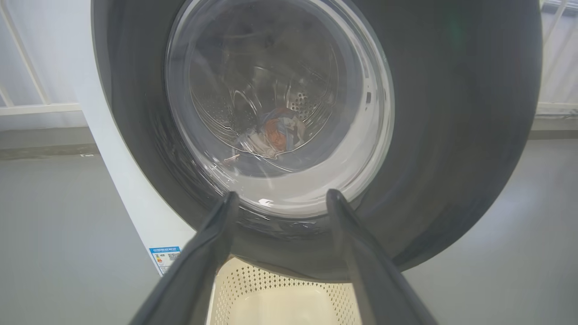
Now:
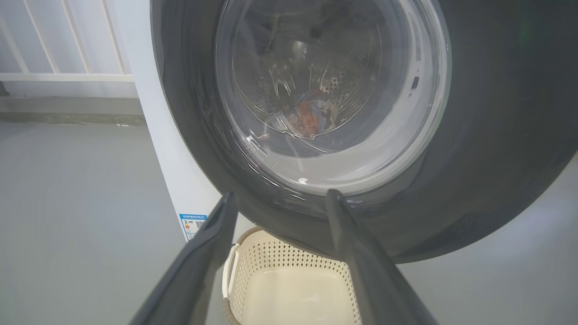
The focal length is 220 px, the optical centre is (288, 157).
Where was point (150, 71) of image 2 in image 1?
[98, 103]
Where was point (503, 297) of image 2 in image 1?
[484, 289]
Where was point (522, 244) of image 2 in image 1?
[496, 233]
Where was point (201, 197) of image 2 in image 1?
[170, 229]
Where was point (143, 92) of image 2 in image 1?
[93, 126]
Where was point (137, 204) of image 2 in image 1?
[106, 240]
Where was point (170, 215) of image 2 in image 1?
[142, 248]
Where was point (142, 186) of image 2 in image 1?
[109, 220]
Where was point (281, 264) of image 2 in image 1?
[263, 287]
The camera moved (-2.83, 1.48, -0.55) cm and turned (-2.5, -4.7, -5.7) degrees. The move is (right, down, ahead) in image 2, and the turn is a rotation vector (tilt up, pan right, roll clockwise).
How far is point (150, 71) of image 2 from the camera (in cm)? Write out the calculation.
In image 1: (98, 103)
Lens distortion: too large to triangulate
Depth by eye ≈ 33.7 cm
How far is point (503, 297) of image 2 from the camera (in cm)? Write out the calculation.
In image 1: (484, 289)
Lens distortion: too large to triangulate
Depth by eye ≈ 50.5 cm
